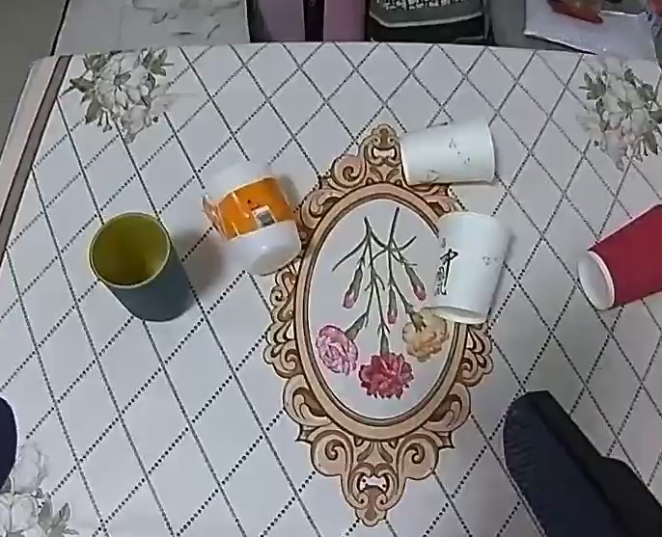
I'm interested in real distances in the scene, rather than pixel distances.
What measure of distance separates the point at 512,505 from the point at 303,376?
0.23 meters

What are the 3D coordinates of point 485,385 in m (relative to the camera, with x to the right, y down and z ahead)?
(0.145, 0.109, 0.528)

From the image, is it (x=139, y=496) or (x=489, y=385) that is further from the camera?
(x=489, y=385)

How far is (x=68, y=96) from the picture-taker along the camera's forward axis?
655mm

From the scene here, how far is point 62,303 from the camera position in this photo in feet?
1.80

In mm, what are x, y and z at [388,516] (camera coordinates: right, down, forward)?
(54, 215, 480)

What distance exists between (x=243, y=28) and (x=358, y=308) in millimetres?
751

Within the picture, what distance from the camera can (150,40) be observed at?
107.6 cm

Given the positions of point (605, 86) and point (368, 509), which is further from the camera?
point (605, 86)

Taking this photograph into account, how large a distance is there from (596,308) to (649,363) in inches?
3.26

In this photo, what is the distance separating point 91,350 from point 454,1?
1.01 meters

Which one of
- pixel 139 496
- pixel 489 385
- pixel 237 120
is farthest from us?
pixel 237 120

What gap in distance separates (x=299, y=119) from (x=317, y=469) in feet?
1.23

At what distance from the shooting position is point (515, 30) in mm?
1096

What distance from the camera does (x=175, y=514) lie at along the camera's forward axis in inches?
18.70

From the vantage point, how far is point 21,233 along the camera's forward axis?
57.9 centimetres

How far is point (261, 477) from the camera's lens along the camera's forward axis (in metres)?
0.49

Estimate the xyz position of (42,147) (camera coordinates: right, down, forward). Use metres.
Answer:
(-0.337, -0.141, 0.625)

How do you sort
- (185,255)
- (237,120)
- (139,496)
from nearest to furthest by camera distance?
1. (139,496)
2. (185,255)
3. (237,120)

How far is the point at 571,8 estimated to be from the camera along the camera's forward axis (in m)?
1.10

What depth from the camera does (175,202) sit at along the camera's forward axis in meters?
0.60

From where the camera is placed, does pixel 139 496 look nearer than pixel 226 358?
Yes

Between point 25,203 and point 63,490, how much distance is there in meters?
0.32
